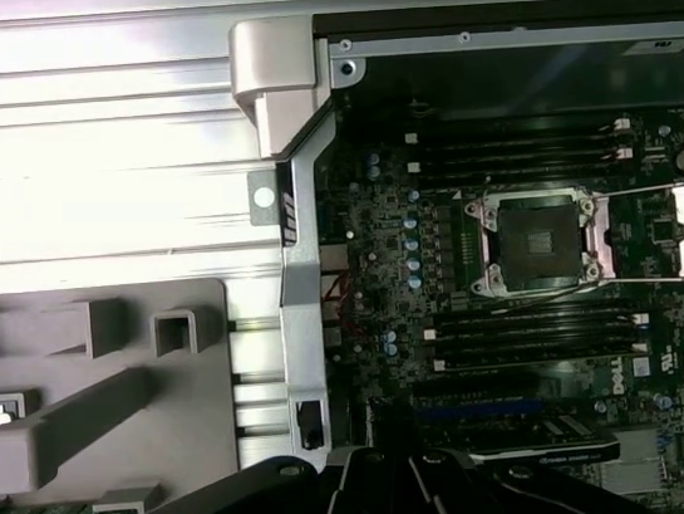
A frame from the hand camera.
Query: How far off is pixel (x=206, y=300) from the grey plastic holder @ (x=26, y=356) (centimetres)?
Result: around 13.8 centimetres
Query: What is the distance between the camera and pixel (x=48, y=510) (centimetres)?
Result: around 36.2 centimetres
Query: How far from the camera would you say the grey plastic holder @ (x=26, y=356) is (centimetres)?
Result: around 37.2 centimetres
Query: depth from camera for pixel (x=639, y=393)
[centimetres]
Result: around 34.8 centimetres
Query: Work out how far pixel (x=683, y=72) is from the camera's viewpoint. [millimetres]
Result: around 277 millimetres
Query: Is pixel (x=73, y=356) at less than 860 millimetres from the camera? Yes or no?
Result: yes
